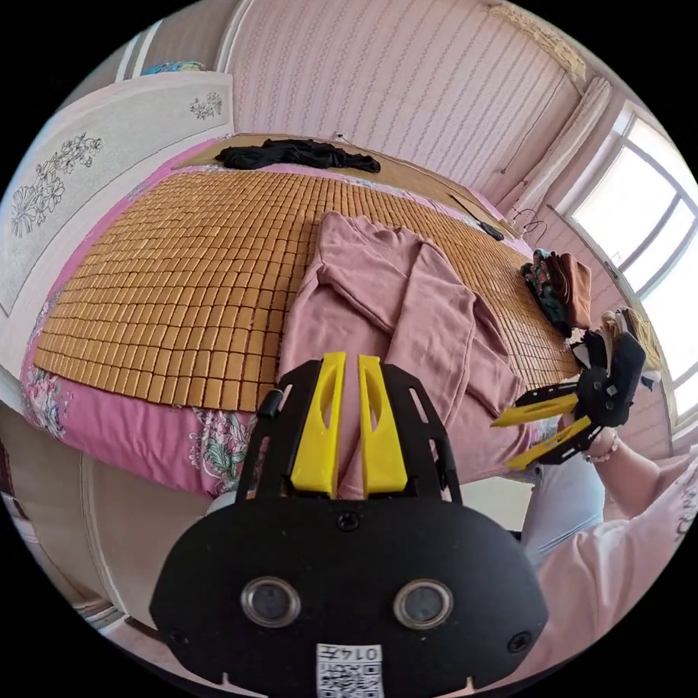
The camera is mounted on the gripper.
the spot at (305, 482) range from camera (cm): 6.0
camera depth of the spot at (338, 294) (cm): 37.6
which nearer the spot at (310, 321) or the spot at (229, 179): spot at (310, 321)
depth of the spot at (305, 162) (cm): 74.4
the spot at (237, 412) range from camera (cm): 25.9
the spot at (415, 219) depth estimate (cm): 68.8
